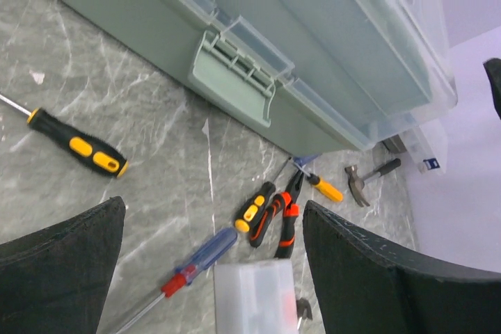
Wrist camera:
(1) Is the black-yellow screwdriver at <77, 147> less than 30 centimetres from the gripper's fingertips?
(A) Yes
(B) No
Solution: (A) Yes
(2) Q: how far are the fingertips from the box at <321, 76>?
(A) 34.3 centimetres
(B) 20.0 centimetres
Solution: (B) 20.0 centimetres
